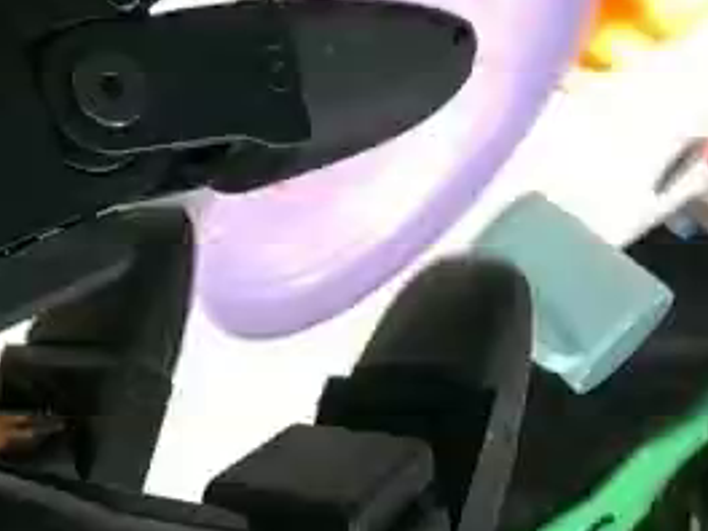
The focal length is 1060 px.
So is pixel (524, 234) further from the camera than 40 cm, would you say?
Yes
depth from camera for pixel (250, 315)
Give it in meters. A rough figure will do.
Pixel (250, 315) sits 0.41 m from the camera.
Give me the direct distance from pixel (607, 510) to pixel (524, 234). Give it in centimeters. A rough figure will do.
Pixel (607, 510) and pixel (524, 234) sit about 66 cm from each other.
